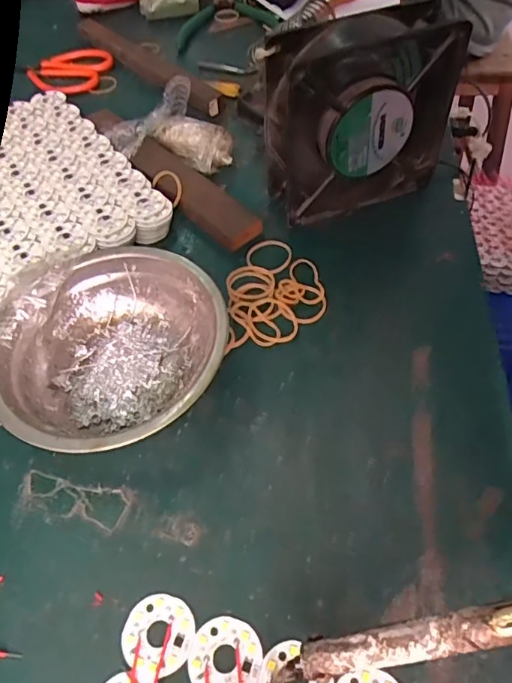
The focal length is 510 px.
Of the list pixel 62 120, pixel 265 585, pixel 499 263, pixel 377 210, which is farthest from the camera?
pixel 499 263

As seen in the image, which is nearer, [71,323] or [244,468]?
[244,468]

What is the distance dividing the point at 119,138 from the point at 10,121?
10.5 centimetres

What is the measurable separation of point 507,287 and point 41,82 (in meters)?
0.815

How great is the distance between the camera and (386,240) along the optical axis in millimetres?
362

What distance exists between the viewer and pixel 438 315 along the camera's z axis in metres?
0.326

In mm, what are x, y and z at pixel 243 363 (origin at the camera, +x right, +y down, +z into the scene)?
(-8, 13, 307)

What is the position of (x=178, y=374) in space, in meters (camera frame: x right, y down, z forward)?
(-0.045, 0.019, 0.299)

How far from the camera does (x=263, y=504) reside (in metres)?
0.257

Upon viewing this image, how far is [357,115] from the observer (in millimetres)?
322

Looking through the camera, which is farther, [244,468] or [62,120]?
[62,120]

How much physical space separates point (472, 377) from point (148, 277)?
0.202 m

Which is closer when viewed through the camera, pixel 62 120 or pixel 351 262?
pixel 351 262

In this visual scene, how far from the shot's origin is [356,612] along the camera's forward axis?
22.8cm

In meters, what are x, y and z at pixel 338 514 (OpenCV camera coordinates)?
(0.041, 0.086, 0.255)

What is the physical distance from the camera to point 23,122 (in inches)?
17.28

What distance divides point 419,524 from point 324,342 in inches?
4.55

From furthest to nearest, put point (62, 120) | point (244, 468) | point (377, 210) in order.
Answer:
point (62, 120) → point (377, 210) → point (244, 468)

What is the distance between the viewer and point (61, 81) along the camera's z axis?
0.523 m

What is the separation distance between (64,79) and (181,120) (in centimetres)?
19.6

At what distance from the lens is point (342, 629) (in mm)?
223

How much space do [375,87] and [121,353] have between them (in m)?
0.225

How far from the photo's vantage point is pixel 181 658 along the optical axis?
21.8cm
